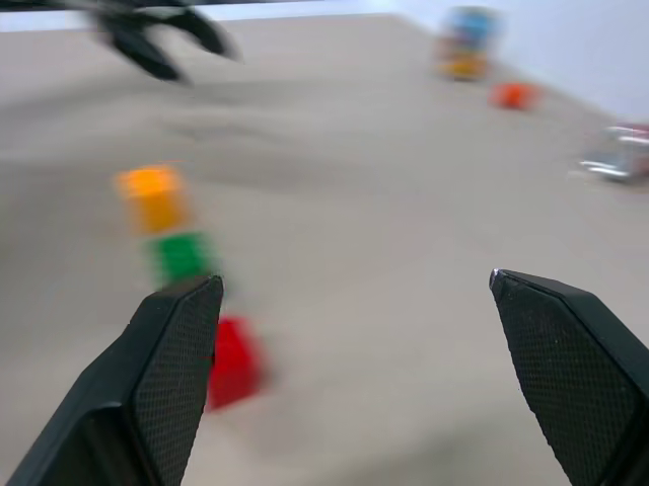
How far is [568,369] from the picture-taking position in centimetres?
7.1

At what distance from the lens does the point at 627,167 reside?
0.454 metres

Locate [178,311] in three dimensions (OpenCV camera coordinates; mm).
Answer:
(-26, 12, 71)

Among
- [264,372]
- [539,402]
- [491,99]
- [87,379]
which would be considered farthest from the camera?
[491,99]

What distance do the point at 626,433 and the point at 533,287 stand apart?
0.031m

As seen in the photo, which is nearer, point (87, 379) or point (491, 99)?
point (87, 379)

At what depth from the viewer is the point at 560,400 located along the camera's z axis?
0.241ft

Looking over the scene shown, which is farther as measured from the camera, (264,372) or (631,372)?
(264,372)

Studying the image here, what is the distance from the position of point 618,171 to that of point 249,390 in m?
0.472

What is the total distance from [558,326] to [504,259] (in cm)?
26.1

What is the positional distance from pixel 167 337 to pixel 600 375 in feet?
0.227

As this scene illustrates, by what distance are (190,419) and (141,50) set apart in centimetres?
36.2

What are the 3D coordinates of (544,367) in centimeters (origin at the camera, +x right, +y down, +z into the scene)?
(4.3, 2.4, 7.9)

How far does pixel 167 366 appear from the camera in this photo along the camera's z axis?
66mm

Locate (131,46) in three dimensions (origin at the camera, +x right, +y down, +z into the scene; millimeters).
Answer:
(-167, -169, 343)

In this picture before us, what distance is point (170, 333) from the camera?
6.7cm

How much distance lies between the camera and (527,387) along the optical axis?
0.085 m

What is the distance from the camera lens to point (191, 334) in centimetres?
7.7

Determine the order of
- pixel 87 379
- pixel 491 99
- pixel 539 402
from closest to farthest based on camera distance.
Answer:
pixel 87 379
pixel 539 402
pixel 491 99

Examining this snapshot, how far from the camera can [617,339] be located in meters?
0.065

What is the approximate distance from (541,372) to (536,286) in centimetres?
1.7

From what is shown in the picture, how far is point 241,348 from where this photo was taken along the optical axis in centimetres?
20.1
